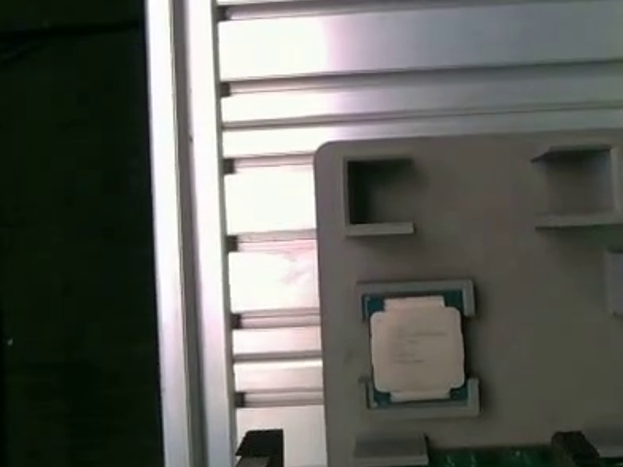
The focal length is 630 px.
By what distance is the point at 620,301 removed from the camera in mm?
285

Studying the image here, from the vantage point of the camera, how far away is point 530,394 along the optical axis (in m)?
0.305

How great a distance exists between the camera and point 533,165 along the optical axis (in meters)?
0.303

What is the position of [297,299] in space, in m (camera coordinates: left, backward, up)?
(0.006, -0.327, -0.033)

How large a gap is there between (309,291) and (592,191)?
149 mm

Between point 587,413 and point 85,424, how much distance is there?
1.105 m

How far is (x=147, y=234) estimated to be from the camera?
1.205 metres

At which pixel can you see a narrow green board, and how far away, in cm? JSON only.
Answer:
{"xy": [509, 463], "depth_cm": 29.1}

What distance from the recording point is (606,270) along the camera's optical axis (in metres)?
0.298

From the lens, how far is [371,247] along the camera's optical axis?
314 millimetres

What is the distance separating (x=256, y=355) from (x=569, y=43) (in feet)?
0.742

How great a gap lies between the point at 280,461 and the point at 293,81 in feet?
0.736

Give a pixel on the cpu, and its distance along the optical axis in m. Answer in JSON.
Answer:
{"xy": [417, 347], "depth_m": 0.297}

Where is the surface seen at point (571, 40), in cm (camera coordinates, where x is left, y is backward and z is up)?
(-13.2, -30.5, 9.9)

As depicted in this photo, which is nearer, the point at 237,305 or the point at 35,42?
the point at 237,305

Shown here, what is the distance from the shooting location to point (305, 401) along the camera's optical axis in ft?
1.076

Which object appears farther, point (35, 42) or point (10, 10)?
point (10, 10)

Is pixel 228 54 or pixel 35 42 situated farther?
pixel 35 42

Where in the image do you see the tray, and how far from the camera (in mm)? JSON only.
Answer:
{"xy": [541, 308], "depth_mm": 304}

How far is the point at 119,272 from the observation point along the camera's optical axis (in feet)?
3.975
